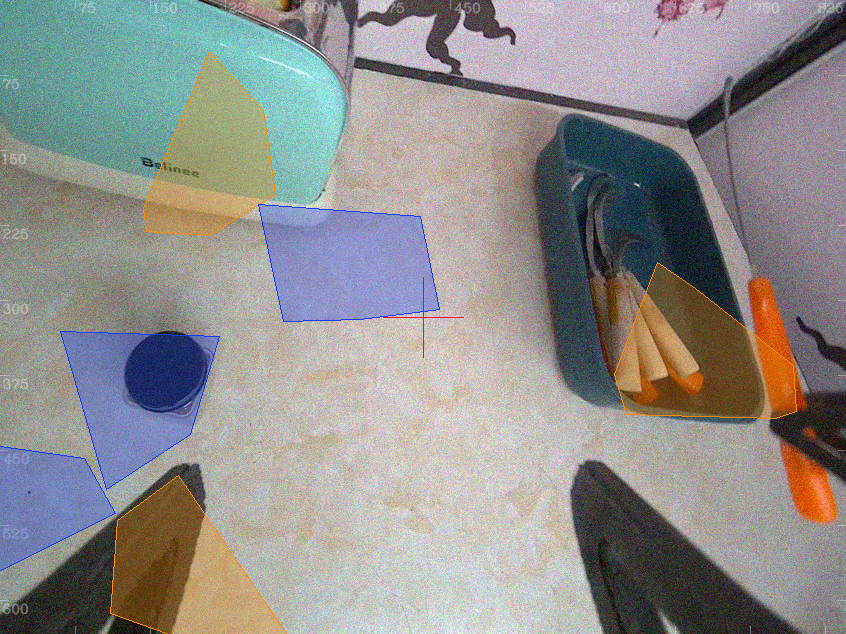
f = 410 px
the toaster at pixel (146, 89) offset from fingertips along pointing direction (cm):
21.3
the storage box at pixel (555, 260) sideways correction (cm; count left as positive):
-20.3
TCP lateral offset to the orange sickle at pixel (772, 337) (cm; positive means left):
-25.4
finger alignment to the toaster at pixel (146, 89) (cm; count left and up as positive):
14.9, 5.9
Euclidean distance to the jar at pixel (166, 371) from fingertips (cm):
18.8
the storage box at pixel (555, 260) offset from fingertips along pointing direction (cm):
37.0
